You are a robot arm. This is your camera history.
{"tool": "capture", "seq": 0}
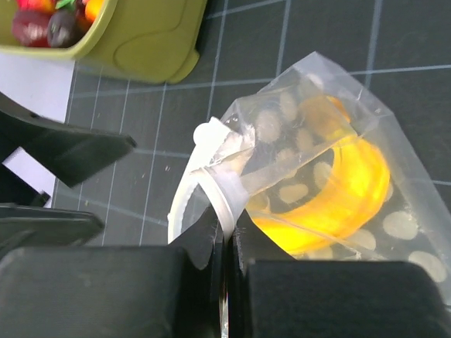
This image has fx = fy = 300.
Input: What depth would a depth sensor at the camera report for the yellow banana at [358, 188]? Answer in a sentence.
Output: From the lens, the yellow banana at [358, 188] is about 11 inches away.
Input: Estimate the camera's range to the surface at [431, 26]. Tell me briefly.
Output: The depth of the surface at [431, 26] is 11 inches.
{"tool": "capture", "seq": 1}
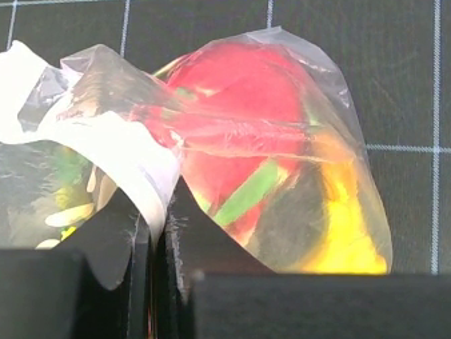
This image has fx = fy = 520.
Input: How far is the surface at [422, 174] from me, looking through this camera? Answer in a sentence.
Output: Along the camera's viewing axis, the surface at [422, 174] is 13 inches out.
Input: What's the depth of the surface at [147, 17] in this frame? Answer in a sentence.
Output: Measured from the camera, the surface at [147, 17] is 15 inches away.
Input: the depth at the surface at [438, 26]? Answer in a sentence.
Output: From the lens, the surface at [438, 26] is about 13 inches away.
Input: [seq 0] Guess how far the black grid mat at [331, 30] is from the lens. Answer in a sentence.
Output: The black grid mat at [331, 30] has a depth from the camera of 13 inches.
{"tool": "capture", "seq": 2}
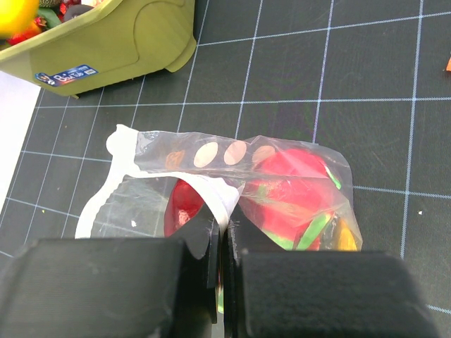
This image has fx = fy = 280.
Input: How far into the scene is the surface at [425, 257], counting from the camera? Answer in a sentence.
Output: From where the picture was taken, the surface at [425, 257] is about 11 inches away.
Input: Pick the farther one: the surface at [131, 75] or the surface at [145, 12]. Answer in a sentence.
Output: Seen from the camera, of the surface at [131, 75] and the surface at [145, 12] the further one is the surface at [131, 75].
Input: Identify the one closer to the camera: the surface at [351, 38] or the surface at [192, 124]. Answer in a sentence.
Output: From the camera's viewpoint, the closer of the surface at [351, 38] and the surface at [192, 124] is the surface at [351, 38].
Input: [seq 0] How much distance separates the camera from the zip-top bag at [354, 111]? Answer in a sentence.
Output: The camera sees the zip-top bag at [354, 111] at a depth of 12 inches.
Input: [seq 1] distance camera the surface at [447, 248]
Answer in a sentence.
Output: The surface at [447, 248] lies at roughly 13 inches from the camera.
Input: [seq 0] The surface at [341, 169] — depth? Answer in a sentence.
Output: The distance from the camera to the surface at [341, 169] is 12 inches.
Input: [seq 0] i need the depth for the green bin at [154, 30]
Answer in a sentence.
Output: The depth at the green bin at [154, 30] is 15 inches.
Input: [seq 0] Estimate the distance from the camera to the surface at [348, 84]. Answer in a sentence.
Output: The distance from the camera to the surface at [348, 84] is 13 inches.
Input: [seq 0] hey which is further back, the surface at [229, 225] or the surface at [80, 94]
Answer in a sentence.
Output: Comparing how far the surface at [229, 225] and the surface at [80, 94] are from the camera, the farther is the surface at [80, 94].
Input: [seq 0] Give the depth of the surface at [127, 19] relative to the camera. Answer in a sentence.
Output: The range from the camera to the surface at [127, 19] is 14 inches.
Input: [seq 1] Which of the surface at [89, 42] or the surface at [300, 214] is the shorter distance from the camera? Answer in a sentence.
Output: For the surface at [89, 42] versus the surface at [300, 214], closer to the camera is the surface at [300, 214].
